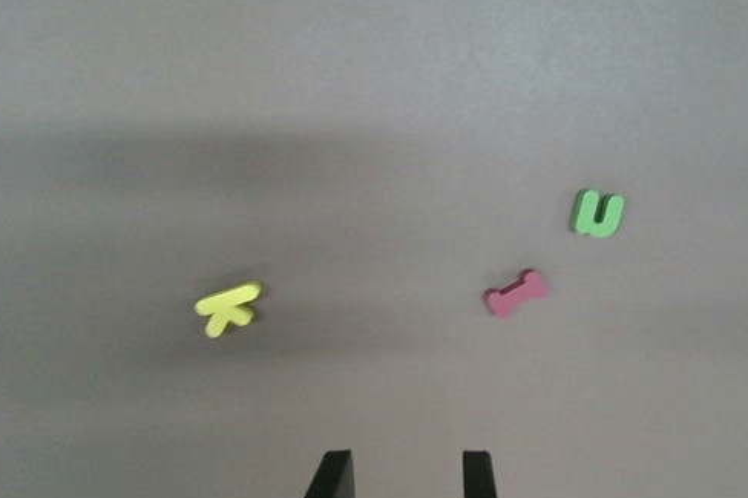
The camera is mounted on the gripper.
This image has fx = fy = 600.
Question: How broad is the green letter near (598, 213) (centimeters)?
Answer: 2.6 cm

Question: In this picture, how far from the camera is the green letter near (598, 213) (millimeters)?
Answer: 326 mm

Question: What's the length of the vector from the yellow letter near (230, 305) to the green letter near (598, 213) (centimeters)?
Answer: 20.5 cm

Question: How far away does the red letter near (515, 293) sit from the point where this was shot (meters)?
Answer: 0.328 m

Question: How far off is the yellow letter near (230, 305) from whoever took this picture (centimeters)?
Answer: 31.5 cm

